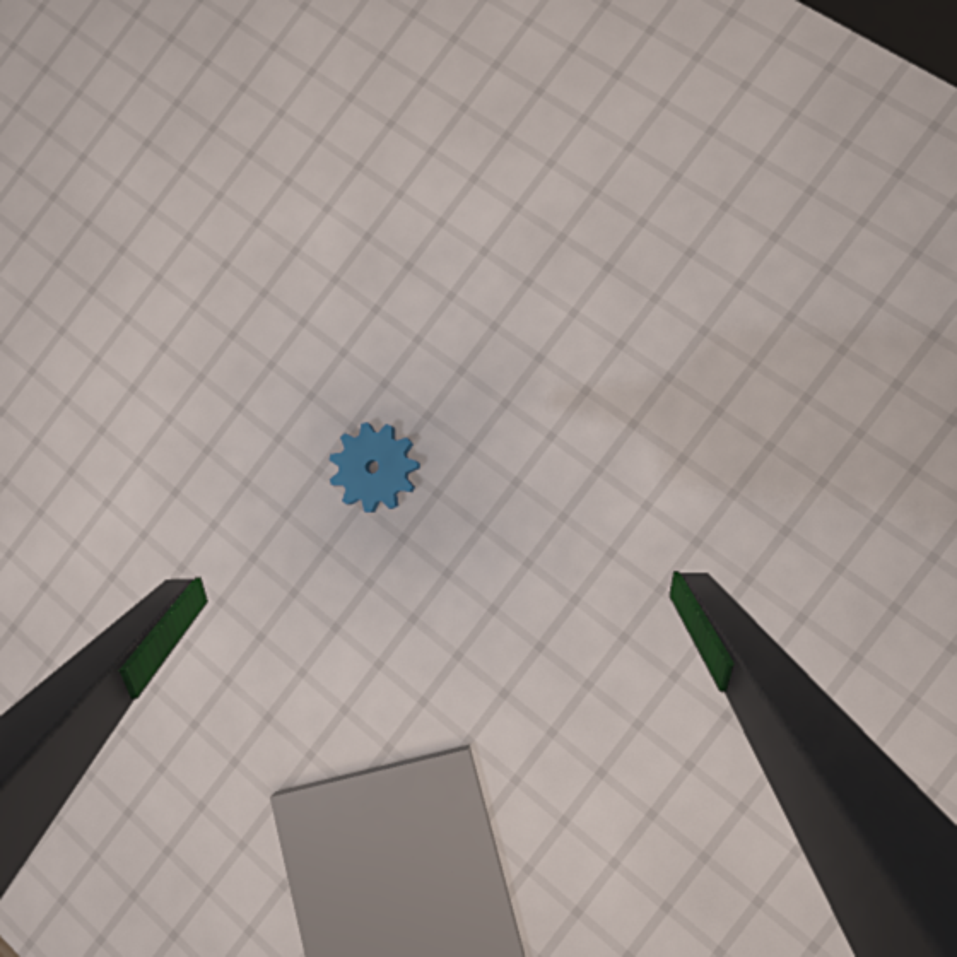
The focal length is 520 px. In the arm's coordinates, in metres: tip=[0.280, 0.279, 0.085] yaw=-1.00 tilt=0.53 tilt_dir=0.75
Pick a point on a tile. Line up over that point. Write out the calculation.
Tile: at (397, 862)
Going straight down, the gripper lands at: (492, 547)
Offset right in the image ≈ -0.050 m
Offset up in the image ≈ -0.156 m
Image right, in the arm's axes = (cos(yaw), sin(yaw)) = (cos(-1.00), sin(-1.00)) = (0.540, -0.841)
Image up, in the arm's axes = (-sin(yaw), cos(yaw)) = (0.841, 0.540)
Move = offset right × image right + offset up × image up = -0.050 × (0.540, -0.841) + (-0.156) × (0.841, 0.540) = (-0.158, -0.042) m
New position = tip + move = (0.280, 0.279) + (-0.158, -0.042) = (0.122, 0.237) m
Distance to move = √((-0.158)² + (-0.042)²) = 0.163 m
Already lined up (within 0.02 m)? 0.163 ≥ 0.02, so no
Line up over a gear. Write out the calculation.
Gear: at (361, 462)
Going straight down, the gripper lands at: (492, 547)
Offset right in the image ≈ -0.068 m
Offset up in the image ≈ 0.046 m
Image right, in the arm's axes = (cos(yaw), sin(yaw)) = (cos(-1.00), sin(-1.00)) = (0.540, -0.841)
Image up, in the arm's axes = (-sin(yaw), cos(yaw)) = (0.841, 0.540)
Move = offset right × image right + offset up × image up = -0.068 × (0.540, -0.841) + 0.046 × (0.841, 0.540) = (0.002, 0.082) m
New position = tip + move = (0.280, 0.279) + (0.002, 0.082) = (0.282, 0.361) m
Distance to move = √(0.002² + 0.082²) = 0.082 m
Already lined up (within 0.02 m)? 0.082 ≥ 0.02, so no
